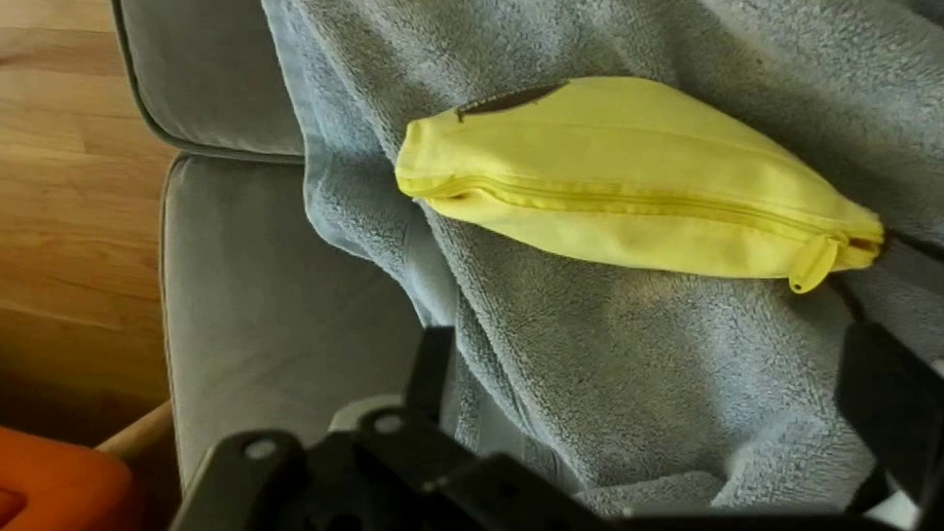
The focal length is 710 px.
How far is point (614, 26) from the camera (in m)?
0.311
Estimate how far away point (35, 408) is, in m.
1.272
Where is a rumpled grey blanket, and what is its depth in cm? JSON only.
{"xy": [708, 384], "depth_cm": 34.0}
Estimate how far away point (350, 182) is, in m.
0.396
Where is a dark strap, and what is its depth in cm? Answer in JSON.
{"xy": [932, 266], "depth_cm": 25.8}
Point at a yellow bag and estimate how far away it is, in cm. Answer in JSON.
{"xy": [641, 174], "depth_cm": 28.7}
